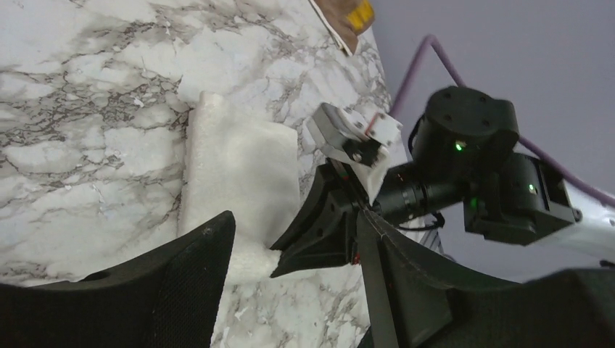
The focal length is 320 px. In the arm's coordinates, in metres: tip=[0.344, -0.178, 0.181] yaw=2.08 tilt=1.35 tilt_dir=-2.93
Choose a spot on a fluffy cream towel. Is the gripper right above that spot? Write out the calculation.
Fluffy cream towel: pixel (242, 164)
Going straight down, the gripper lands at: (129, 244)
Error right in the picture ≈ 0.090 m
Error up in the picture ≈ 0.089 m
Picture right, in the arm's axes = (cos(yaw), sin(yaw)) = (cos(2.08), sin(2.08)) = (-0.487, 0.873)
Picture up, in the arm's axes = (-sin(yaw), cos(yaw)) = (-0.873, -0.487)
Move = error right · picture right + error up · picture up = 0.090 · (-0.487, 0.873) + 0.089 · (-0.873, -0.487) = (-0.122, 0.035) m
New position = tip + move = (0.344, -0.178) + (-0.122, 0.035) = (0.222, -0.143) m
Distance to move = √((-0.122)² + 0.035²) = 0.127 m
Lined up (within 0.02 m)? 0.127 ≥ 0.02, so no
